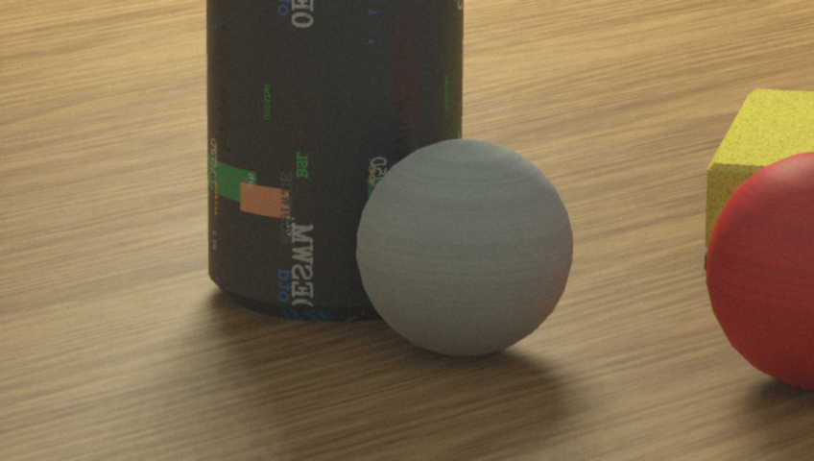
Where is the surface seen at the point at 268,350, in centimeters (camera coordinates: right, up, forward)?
(-3.7, -3.2, 88.4)

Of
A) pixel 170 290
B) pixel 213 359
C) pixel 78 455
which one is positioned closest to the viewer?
pixel 78 455

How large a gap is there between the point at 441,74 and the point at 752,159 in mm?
107

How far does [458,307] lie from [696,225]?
17.7cm

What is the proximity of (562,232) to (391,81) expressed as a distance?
65 mm

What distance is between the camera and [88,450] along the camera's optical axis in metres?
0.803

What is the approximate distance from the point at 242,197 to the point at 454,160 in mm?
73

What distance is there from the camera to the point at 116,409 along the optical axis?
2.737ft

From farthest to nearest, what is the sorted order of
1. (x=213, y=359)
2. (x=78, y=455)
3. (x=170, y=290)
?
(x=170, y=290)
(x=213, y=359)
(x=78, y=455)

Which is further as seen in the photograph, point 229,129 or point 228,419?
point 229,129

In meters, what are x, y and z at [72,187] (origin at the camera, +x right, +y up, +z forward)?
(-0.105, 0.013, 1.051)

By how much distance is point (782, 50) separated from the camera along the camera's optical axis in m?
1.263

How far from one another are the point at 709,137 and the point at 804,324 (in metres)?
0.304

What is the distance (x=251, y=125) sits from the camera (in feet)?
2.945

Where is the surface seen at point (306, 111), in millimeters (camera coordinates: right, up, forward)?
(-27, 32, 889)

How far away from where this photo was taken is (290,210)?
2.945 ft

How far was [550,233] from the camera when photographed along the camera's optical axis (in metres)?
0.859

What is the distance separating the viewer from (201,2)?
1345mm

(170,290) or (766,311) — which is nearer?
(766,311)

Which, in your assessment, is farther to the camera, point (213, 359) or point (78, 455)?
point (213, 359)

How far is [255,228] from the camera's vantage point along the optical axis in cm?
90.4

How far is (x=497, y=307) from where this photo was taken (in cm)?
85.4

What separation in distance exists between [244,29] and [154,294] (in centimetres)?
8.7
